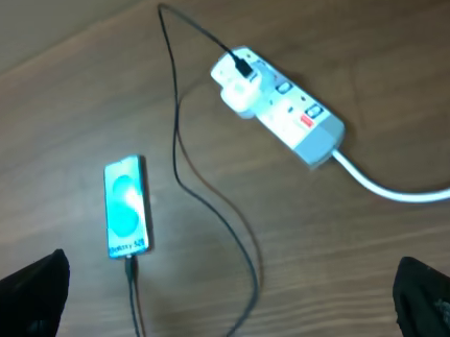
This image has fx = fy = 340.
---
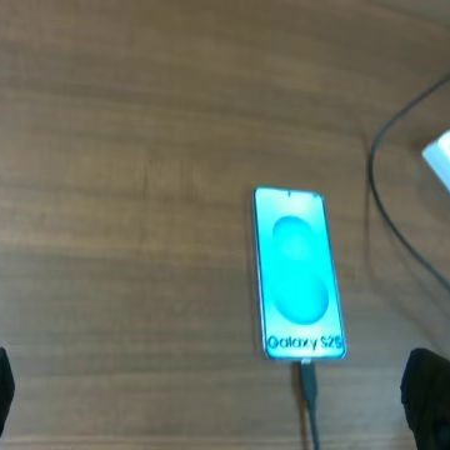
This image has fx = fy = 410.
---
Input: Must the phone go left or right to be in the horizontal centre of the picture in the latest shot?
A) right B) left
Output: B
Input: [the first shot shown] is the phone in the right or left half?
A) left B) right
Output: A
